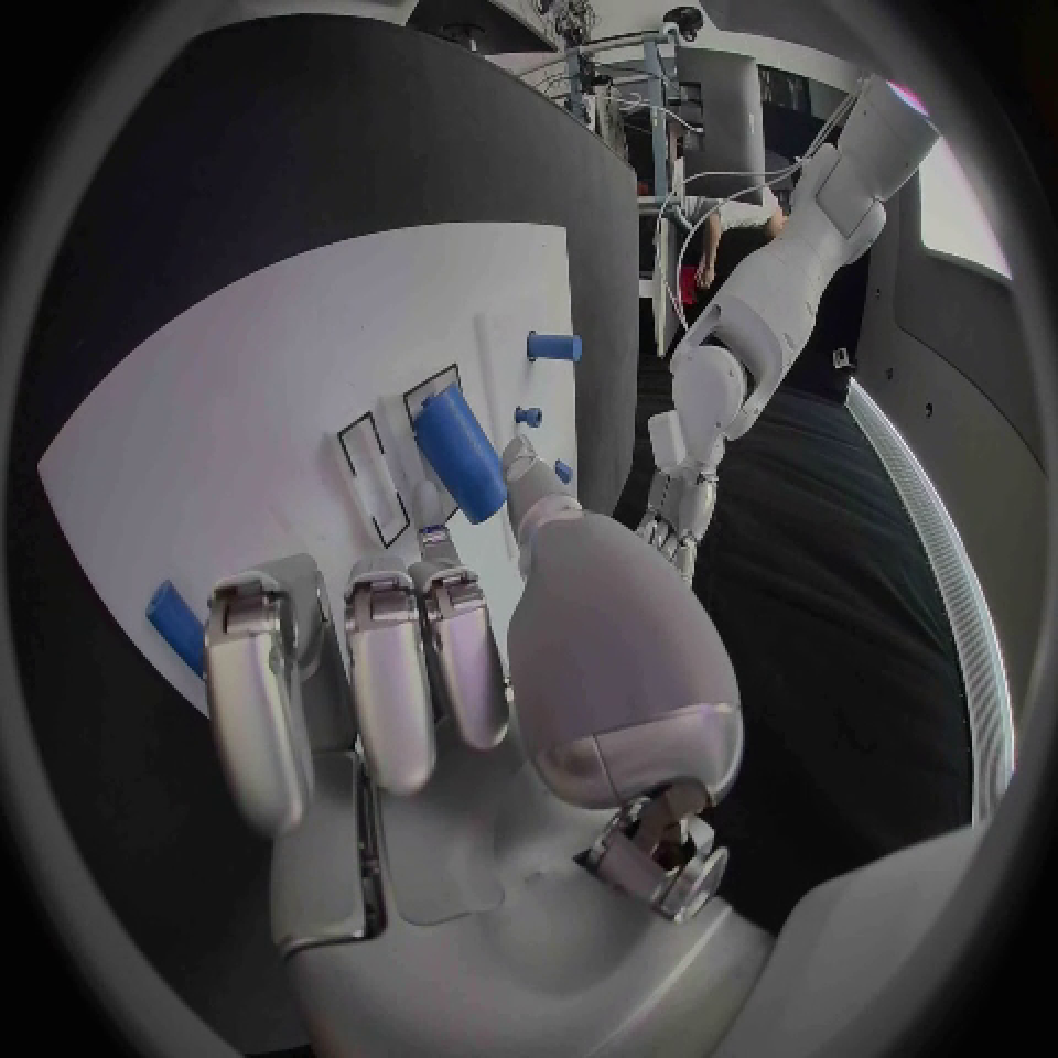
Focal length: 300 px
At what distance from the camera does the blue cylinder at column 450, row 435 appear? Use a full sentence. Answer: The distance from the camera to the blue cylinder at column 450, row 435 is 15.0cm.
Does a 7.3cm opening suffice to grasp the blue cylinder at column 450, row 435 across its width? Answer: yes
